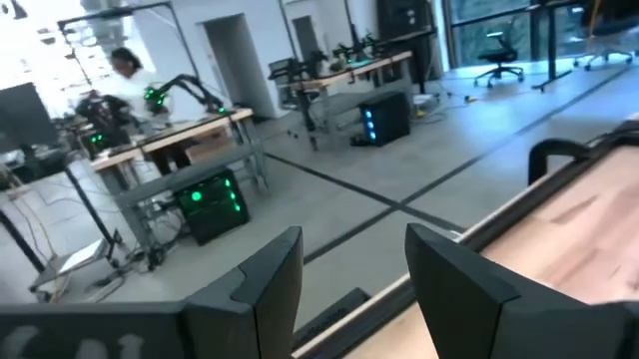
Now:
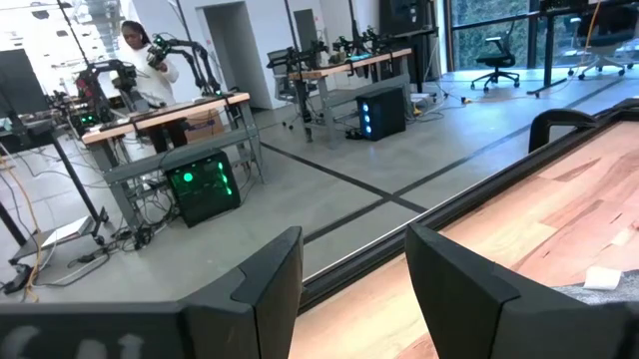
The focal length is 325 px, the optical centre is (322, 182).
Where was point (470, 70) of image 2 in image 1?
[473, 66]
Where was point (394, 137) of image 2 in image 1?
[399, 141]
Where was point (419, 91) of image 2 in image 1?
[422, 91]
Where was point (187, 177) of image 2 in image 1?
[195, 196]
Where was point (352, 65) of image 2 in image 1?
[353, 72]
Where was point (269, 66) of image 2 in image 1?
[270, 77]
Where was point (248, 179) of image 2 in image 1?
[255, 193]
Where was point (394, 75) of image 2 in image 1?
[395, 78]
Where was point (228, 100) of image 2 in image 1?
[231, 117]
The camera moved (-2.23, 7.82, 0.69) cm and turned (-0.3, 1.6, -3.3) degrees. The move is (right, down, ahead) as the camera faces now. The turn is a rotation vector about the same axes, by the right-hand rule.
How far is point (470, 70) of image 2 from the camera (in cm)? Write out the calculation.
Match in image 1: (473, 66)
Lens distortion: small
Corrected for the turn = (473, 66) rotated by (0.3, -1.6, 3.3) degrees = (469, 74)
Shift in y = 74 - 70 = 4 px, too small to triangulate
Depth by eye ~ 526.1 cm
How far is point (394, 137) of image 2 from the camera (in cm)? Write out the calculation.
Match in image 1: (399, 141)
Lens distortion: small
Corrected for the turn = (399, 141) rotated by (0.3, -1.6, 3.3) degrees = (392, 144)
Shift in y = 144 - 137 = 7 px, too small to triangulate
Depth by eye ~ 361.3 cm
